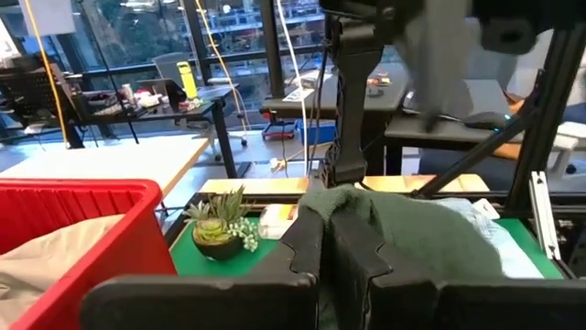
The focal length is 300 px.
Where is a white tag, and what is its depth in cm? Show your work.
Pixel: (482, 205)
Edge pixels: (477, 200), (495, 218)
Size in the image = √((495 - 477)² + (218 - 200)²) = 25 px
Actual size ≈ 4.8 cm
Distance = focal length × actual size / size in the image = 300 × 4.8 / 25 = 57.6 cm
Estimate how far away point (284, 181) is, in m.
0.83
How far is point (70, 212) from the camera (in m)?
0.47
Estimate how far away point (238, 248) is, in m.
0.58
